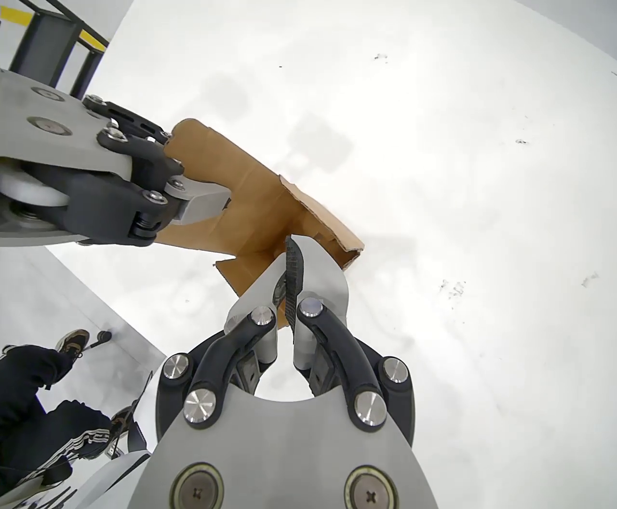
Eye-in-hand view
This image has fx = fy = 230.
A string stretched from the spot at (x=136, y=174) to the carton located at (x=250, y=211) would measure 10 cm.
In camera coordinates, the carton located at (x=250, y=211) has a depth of 19 cm.
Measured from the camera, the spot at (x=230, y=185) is 15 cm away.
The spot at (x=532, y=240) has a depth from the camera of 22 cm.
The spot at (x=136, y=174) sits 9 cm from the camera.
